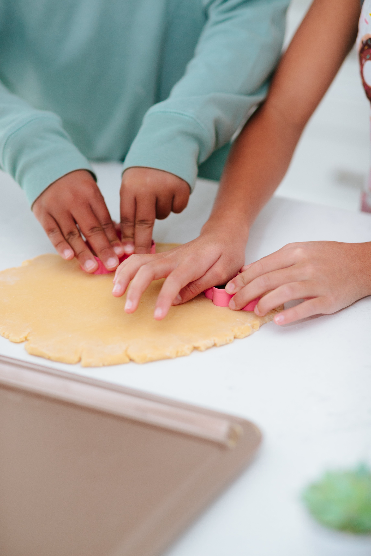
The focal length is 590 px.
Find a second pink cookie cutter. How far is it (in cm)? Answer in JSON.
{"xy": [226, 298], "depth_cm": 55.7}
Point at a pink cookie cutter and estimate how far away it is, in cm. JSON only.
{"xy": [120, 259], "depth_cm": 62.6}
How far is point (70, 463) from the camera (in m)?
0.406
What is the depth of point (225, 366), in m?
0.488
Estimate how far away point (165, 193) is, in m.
0.605
